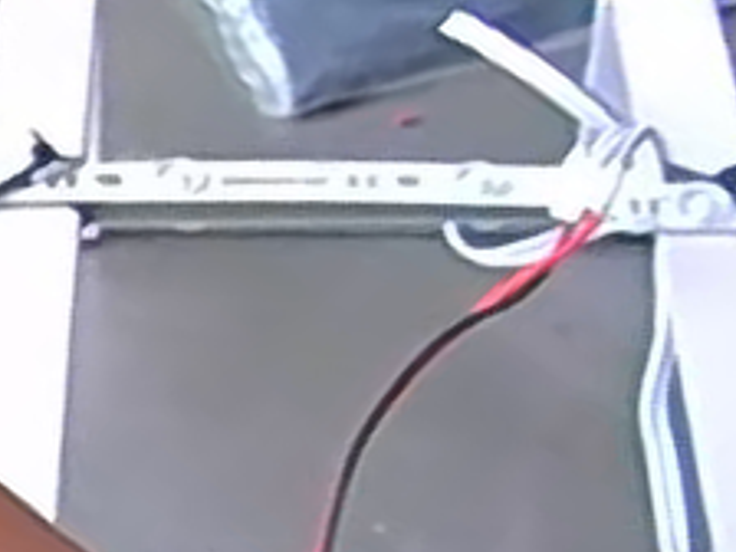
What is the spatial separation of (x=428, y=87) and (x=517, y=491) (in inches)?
6.76

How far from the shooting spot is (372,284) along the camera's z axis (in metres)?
0.660

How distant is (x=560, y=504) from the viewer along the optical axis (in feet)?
2.021

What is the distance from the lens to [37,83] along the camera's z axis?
61.3cm

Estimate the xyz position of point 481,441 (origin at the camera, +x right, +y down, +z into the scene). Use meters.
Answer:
(0.034, 0.050, 0.638)

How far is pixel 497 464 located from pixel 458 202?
0.359ft

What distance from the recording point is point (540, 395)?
0.636 m

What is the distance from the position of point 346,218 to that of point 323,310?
131mm

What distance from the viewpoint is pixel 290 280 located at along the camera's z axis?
671 mm

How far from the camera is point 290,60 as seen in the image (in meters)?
0.767

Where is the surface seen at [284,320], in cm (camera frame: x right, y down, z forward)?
(-2.7, 1.4, 67.5)

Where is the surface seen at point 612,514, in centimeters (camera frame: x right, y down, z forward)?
(7.0, 6.8, 60.6)

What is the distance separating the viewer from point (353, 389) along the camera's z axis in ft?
2.205

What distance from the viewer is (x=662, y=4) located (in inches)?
24.88

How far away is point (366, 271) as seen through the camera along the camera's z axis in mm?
660
